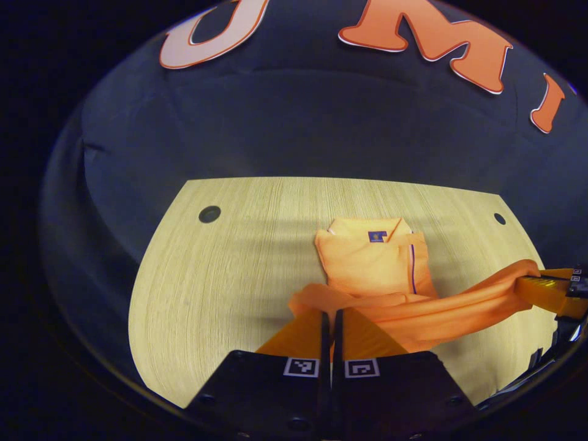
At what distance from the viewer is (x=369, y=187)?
0.49 meters

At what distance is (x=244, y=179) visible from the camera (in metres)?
0.55

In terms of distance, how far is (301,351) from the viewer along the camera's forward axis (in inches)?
3.13

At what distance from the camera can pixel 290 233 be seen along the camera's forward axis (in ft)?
1.34

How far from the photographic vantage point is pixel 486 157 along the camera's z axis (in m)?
0.31

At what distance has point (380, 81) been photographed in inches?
9.50

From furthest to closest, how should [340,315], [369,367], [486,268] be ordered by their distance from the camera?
[486,268] > [340,315] > [369,367]

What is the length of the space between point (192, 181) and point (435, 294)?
72.6 centimetres

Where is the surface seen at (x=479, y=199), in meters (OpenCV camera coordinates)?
(0.613, -0.091, 0.437)

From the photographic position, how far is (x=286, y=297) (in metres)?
0.31

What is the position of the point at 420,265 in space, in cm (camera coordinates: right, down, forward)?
(23.5, 9.8, 30.5)

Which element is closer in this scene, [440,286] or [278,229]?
[440,286]

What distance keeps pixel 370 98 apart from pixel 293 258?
1.236 ft

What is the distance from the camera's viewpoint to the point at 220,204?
487 mm

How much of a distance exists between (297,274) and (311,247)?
7.1cm

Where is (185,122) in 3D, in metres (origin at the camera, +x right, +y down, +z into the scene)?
(-0.281, -0.267, 0.369)

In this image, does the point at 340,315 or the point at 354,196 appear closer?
the point at 340,315

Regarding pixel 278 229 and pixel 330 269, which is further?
pixel 278 229

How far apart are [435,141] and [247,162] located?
17.90 inches

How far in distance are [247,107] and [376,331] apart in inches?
17.32

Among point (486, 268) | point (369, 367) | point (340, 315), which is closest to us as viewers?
point (369, 367)

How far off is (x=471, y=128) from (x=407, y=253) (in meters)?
0.37

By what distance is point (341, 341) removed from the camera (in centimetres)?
8.7
